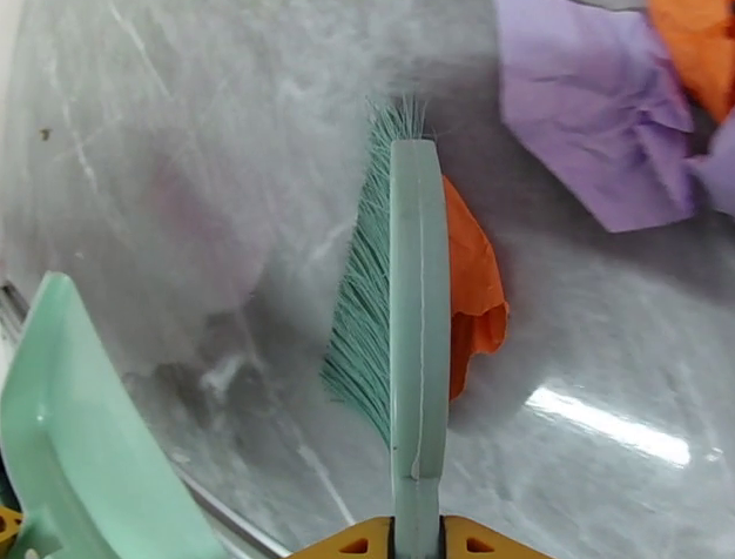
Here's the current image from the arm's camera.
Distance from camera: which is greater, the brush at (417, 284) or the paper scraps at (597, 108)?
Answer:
the paper scraps
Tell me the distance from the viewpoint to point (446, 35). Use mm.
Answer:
150 millimeters
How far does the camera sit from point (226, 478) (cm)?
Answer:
27.9 centimeters
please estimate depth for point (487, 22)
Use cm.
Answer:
14.1 centimeters
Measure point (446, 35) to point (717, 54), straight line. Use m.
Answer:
0.089 meters
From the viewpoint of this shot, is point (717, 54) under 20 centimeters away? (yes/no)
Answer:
yes
